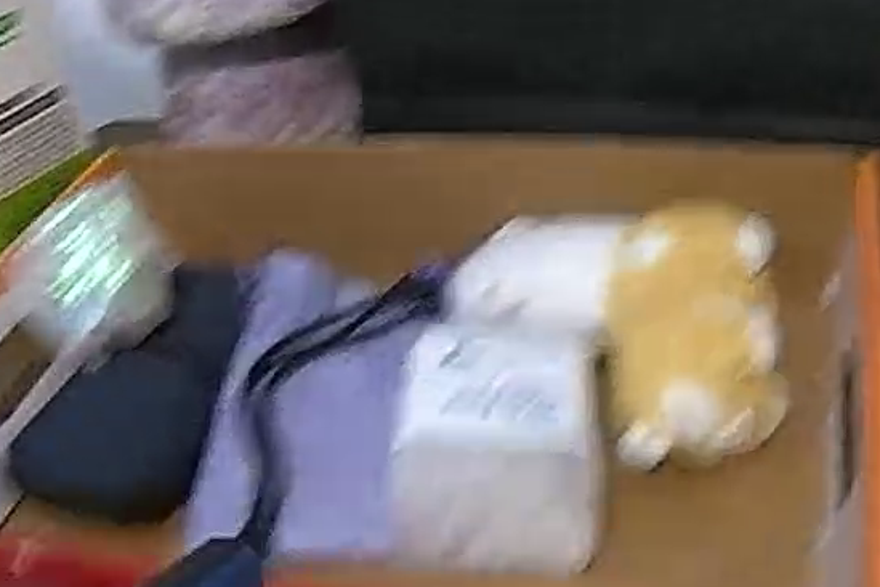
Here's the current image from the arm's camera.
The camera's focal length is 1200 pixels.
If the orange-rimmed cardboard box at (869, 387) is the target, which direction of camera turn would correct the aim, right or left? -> right
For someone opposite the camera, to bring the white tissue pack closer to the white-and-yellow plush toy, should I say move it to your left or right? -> left
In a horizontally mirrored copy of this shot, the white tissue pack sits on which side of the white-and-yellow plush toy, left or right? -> right
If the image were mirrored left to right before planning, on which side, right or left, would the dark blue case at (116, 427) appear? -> right
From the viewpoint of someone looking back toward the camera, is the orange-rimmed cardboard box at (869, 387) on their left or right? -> left
